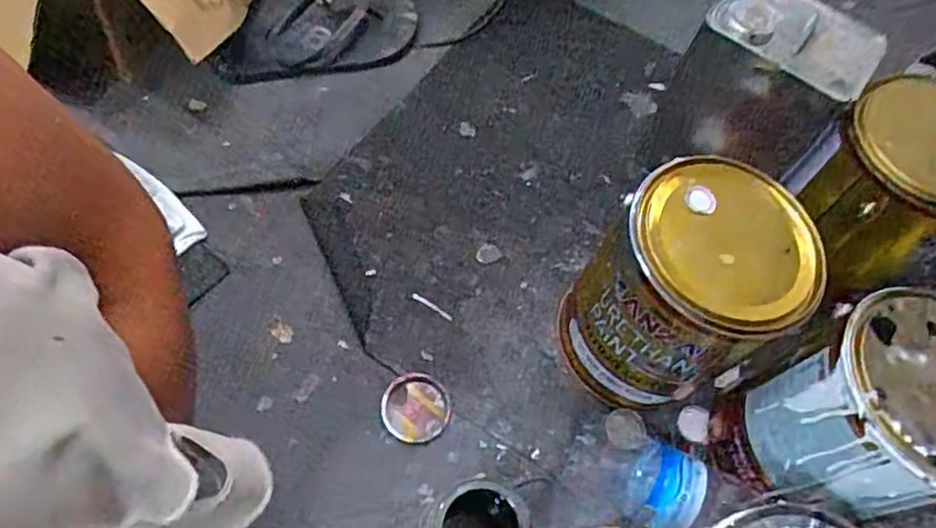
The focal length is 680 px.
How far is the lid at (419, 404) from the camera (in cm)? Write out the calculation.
Opposite edges: (415, 372), (415, 445)
True size ≈ 6.9 cm
Size in pixels = 445 - 372 = 73 px
Distance from the camera = focal length · true size / size in pixels = 680 · 6.9 / 73 = 64.3 cm
